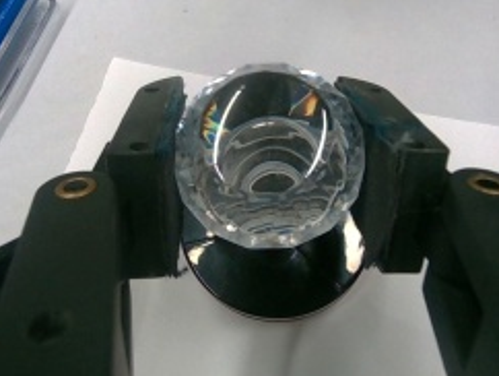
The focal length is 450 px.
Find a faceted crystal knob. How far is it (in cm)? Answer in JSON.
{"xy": [269, 133], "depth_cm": 9.0}
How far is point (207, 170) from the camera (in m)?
0.088
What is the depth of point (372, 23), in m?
0.166
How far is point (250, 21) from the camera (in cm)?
17.1
